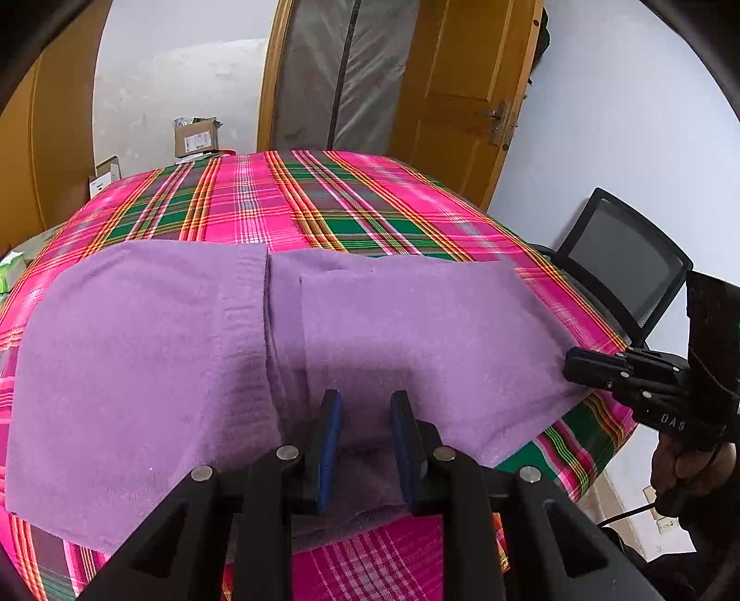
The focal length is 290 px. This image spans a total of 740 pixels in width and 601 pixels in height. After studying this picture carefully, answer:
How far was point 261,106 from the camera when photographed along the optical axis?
39.58 inches

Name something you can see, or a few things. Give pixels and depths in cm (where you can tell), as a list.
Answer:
- black mesh chair [620,263]
- purple fleece garment [153,351]: 11.0 cm
- orange door [462,74]

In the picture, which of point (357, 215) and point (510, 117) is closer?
point (357, 215)

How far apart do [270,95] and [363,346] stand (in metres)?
1.470

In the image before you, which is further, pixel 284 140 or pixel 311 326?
pixel 284 140

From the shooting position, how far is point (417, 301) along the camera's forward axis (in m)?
0.178

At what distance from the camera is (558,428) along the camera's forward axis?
0.492 ft

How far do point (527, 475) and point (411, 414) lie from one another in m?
0.049

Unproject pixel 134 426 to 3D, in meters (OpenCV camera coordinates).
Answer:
(-0.098, 0.043, 0.084)

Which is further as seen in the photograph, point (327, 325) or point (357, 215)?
point (357, 215)

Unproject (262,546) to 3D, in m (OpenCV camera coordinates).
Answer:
(-0.022, 0.046, 0.042)

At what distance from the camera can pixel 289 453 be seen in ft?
0.249

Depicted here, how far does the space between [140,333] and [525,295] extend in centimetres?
28.1

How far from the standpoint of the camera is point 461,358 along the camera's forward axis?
15.6 cm

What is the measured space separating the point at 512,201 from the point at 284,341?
125.1 cm

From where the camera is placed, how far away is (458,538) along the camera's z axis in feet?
0.153

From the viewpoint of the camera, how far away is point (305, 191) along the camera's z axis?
36.6 cm

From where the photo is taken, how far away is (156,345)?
0.368 ft
